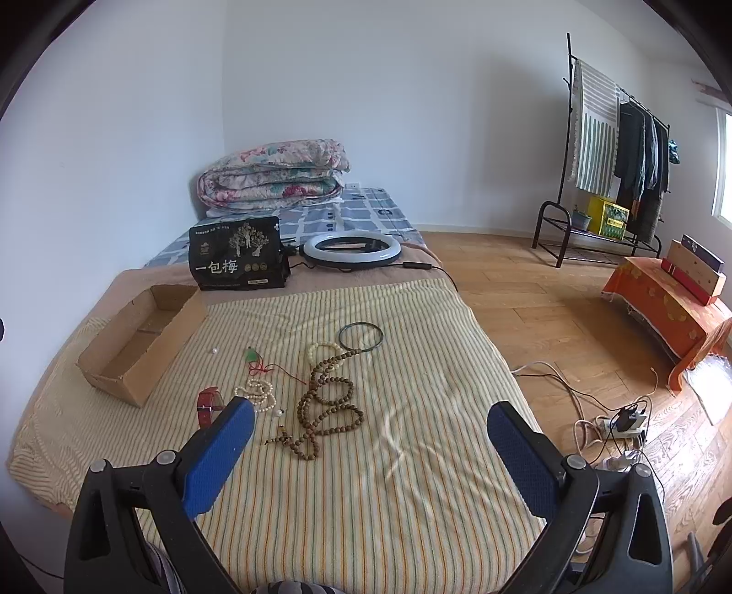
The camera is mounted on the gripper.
[request] Give the depth of pixel [404, 224] relative to the camera.
(A) 101.2 cm (B) 49.5 cm (C) 24.2 cm
[reply] (A) 101.2 cm
[request] From the camera's viewpoint, is pixel [163, 151] closer in than pixel [266, 502]?
(A) No (B) Yes
[reply] (A) No
[request] Which one's nearer, pixel [453, 378] or pixel [215, 439]?
(A) pixel [215, 439] (B) pixel [453, 378]
[reply] (A) pixel [215, 439]
[request] How far does pixel [476, 271] lie from the point of view of this shot?
(A) 58.5 cm (B) 139.2 cm (C) 90.2 cm
[reply] (B) 139.2 cm
[request] need distance pixel [362, 154] to pixel [404, 224]
(A) 40.5 cm (B) 86.9 cm
[reply] (B) 86.9 cm
[request] Report the depth value at pixel [362, 154].
(A) 71.3 cm (B) 154.6 cm (C) 32.9 cm (D) 335.2 cm
[reply] (B) 154.6 cm
[request] What distance is there between pixel [476, 271] and pixel [453, 378]?
(A) 115.2 cm (B) 56.1 cm (C) 80.4 cm
[reply] (A) 115.2 cm
